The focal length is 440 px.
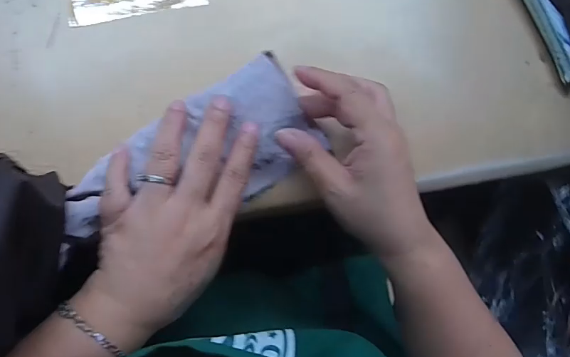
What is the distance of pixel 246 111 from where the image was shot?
286mm

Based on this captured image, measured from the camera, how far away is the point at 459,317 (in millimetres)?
264

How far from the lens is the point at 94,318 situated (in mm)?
226

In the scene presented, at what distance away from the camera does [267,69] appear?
286 millimetres

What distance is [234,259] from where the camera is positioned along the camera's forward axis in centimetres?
37.8

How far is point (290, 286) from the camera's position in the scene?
379 millimetres
